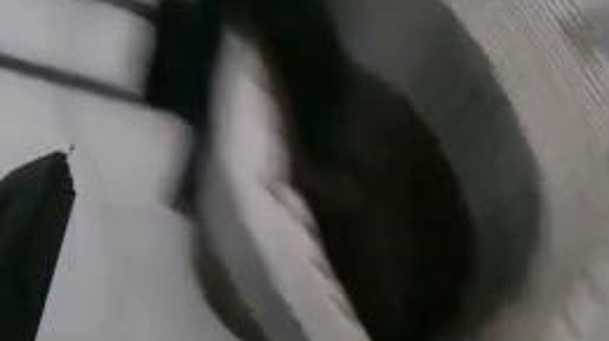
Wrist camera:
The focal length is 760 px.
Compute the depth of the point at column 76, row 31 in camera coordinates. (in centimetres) Roughly 107.0 cm from the viewpoint.
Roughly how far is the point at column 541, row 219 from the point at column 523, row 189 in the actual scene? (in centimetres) Roughly 5.3 cm.
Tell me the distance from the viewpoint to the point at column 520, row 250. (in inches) Its depth is about 31.3 in.
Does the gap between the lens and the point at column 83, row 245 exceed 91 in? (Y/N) N
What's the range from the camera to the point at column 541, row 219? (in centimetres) 77.4 cm, roughly.
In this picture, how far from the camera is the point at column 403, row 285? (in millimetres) Its depth is about 1001 mm.
